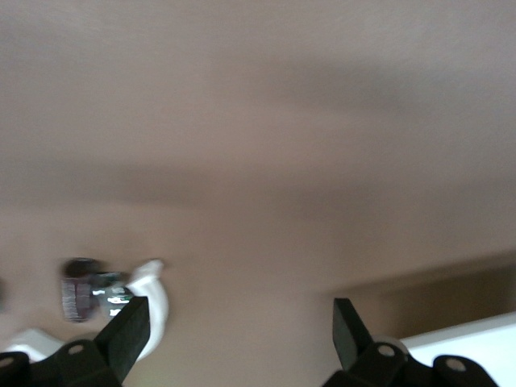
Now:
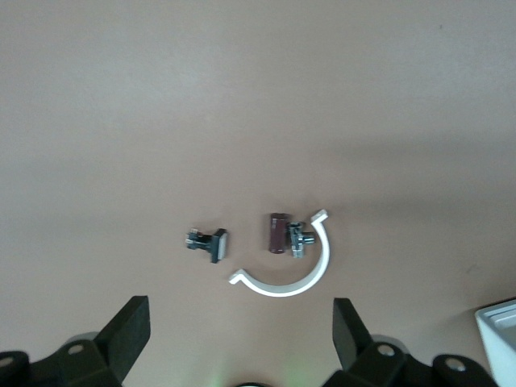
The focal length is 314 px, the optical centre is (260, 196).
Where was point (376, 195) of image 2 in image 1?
[241, 245]
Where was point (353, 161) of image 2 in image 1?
[204, 195]
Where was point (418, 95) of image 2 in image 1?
[318, 102]
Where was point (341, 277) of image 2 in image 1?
[188, 341]
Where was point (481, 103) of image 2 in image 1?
[411, 130]
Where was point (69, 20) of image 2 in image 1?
out of view
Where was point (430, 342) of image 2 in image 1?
out of view
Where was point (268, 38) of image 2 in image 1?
out of view
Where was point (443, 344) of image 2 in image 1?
out of view
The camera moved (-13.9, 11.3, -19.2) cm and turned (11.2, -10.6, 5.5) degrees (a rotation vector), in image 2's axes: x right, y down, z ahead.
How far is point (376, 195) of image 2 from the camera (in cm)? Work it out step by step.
Same point in image 1: (241, 245)
Lens distortion: small
With the camera's turn undone = (241, 245) rotated by (-11.2, 10.6, -5.5) degrees = (308, 310)
Parallax in y = 310 - 195 = 115 px
Pixels from centre = 310 - 196 = 114 px
Depth = (focal length * move down - pixels from centre * move ahead) / parallax = (314 * 11.3 - 114 * (-19.2)) / 115 = (3548.2 - (-2188.8)) / 115 = 5737 / 115 = 49.9 cm
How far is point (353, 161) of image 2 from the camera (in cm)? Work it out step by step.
Same point in image 1: (204, 195)
Lens distortion: small
With the camera's turn undone = (204, 195) rotated by (-11.2, 10.6, -5.5) degrees = (265, 259)
Parallax in y = 259 - 161 = 98 px
Pixels from centre = 259 - 196 = 63 px
Depth = (focal length * move down - pixels from centre * move ahead) / parallax = (314 * 11.3 - 63 * (-19.2)) / 98 = (3548.2 - (-1209.6)) / 98 = 4757.8 / 98 = 48.5 cm
